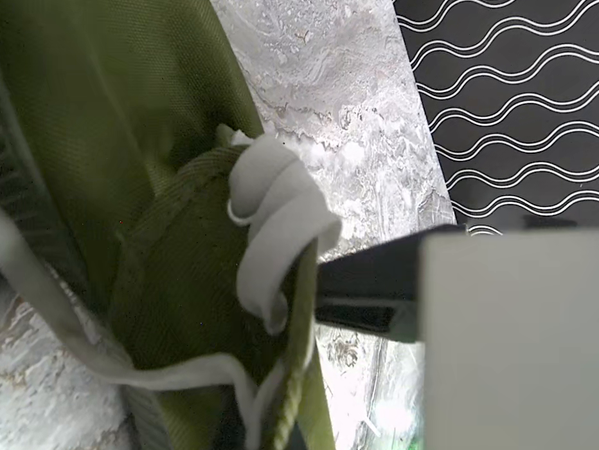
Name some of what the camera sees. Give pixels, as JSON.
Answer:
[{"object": "olive-green canvas shoe", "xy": [90, 76]}]

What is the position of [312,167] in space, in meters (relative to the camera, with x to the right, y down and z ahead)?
(0.006, -0.036, 0.272)

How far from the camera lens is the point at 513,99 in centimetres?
50.1

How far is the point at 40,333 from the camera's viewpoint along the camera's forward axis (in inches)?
5.00

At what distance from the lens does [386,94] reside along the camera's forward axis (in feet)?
1.320

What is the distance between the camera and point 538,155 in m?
0.524

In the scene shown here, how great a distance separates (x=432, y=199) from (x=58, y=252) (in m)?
0.431

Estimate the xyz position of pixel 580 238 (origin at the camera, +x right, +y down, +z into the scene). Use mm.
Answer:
(53, 2, 89)

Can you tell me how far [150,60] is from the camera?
138 mm

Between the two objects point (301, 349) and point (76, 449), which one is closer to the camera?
point (301, 349)

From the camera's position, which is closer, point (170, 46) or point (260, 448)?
point (260, 448)

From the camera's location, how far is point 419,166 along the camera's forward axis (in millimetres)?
462

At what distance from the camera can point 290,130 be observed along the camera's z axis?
0.254m

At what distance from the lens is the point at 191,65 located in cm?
15.5

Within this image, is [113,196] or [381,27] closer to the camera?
[113,196]

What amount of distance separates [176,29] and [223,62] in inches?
0.85

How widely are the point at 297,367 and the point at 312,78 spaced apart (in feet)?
0.757

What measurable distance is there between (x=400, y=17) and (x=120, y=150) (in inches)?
18.56
